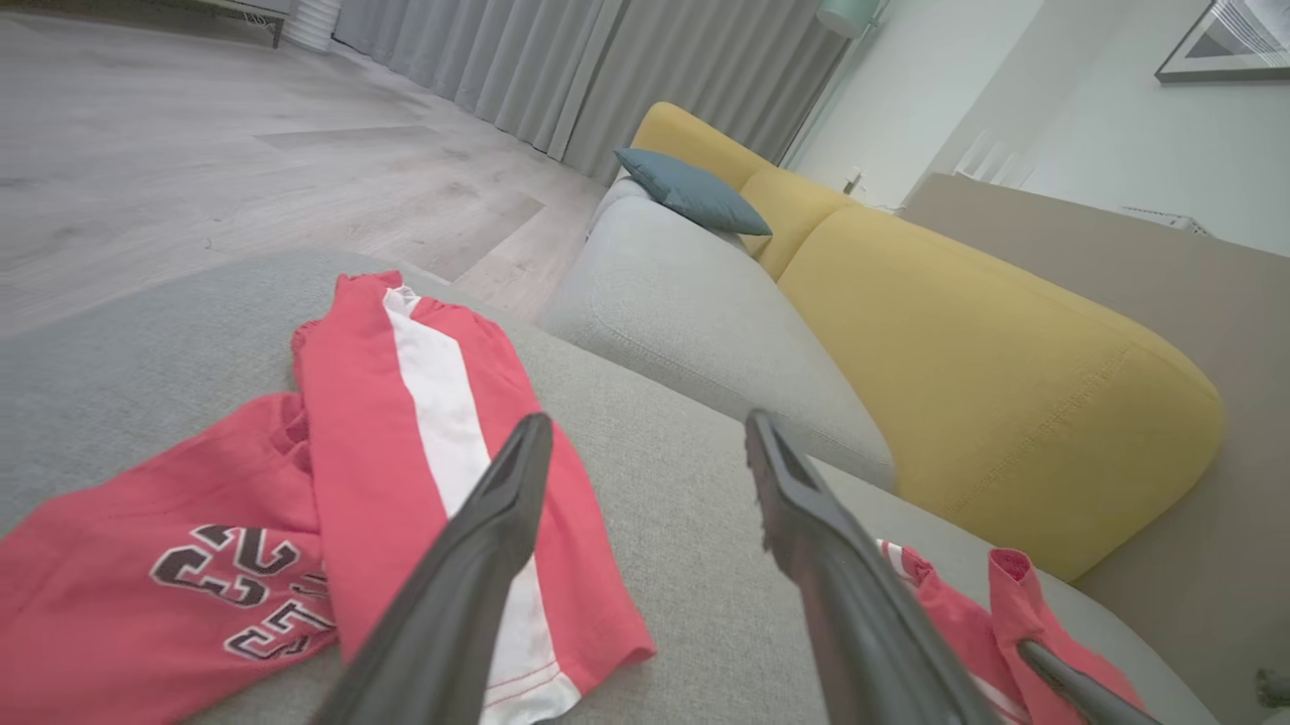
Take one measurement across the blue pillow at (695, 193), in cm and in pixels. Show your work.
Real size ≈ 65.1 cm
Edge pixels: (616, 151), (770, 234)
Size in pixels = √((770 - 616)² + (234 - 151)²) = 175 px
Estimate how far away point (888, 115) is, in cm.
217.7
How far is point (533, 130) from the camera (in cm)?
340.0
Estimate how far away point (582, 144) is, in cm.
347.1
